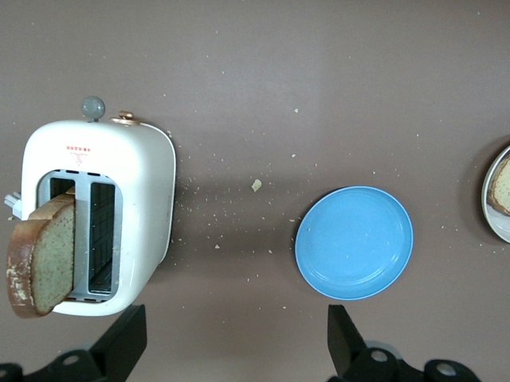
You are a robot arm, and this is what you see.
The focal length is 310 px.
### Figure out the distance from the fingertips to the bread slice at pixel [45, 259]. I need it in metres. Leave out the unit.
0.222

